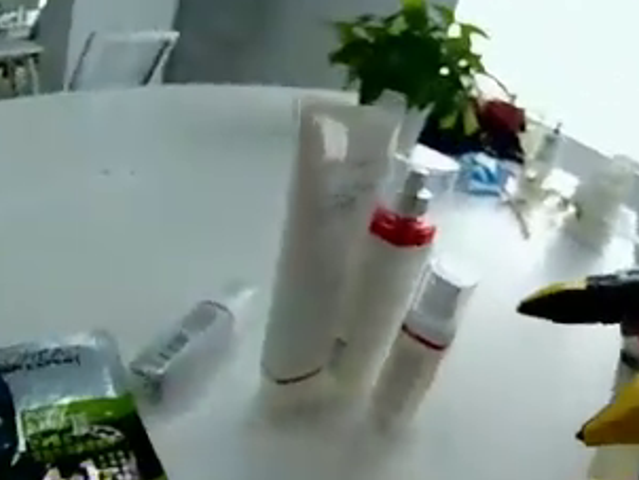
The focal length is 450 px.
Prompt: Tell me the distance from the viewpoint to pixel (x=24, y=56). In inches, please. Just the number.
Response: 72.0

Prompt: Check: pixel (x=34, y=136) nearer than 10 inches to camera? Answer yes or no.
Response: No.

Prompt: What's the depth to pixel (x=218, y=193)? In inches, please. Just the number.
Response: 21.4

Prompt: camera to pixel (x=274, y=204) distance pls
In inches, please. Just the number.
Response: 21.7

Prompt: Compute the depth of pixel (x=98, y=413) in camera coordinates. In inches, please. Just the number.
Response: 8.9

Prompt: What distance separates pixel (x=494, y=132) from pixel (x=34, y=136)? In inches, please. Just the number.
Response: 48.1

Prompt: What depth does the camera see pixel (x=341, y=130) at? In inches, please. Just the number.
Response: 7.5

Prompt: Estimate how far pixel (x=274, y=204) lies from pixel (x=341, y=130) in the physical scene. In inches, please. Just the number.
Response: 14.3

